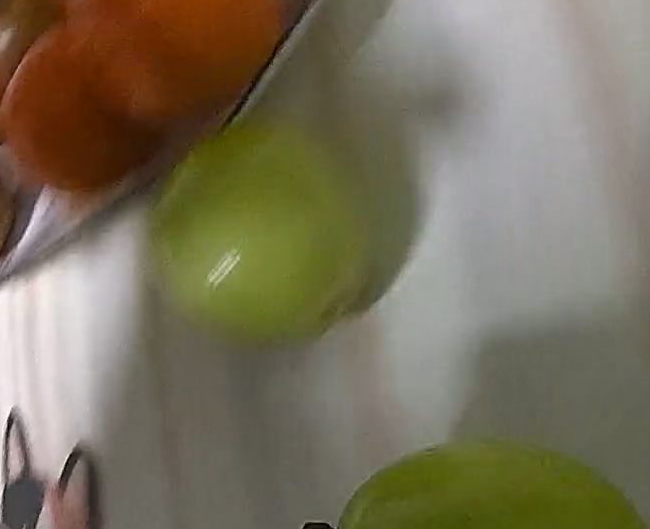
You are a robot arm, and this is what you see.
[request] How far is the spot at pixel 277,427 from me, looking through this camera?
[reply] 18.4 cm
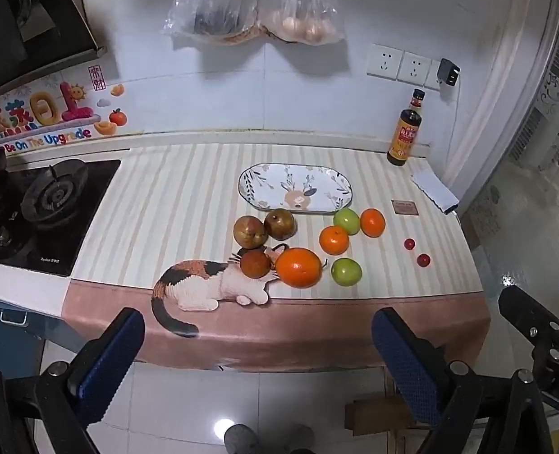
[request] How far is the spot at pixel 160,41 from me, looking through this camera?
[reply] 52.1 cm
